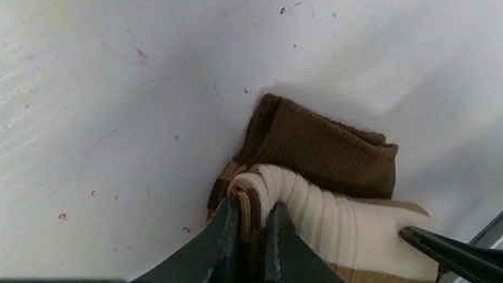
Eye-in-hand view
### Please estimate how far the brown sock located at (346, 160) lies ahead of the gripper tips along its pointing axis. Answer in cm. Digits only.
2.6

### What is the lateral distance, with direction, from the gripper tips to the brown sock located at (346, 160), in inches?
1.3 to the right

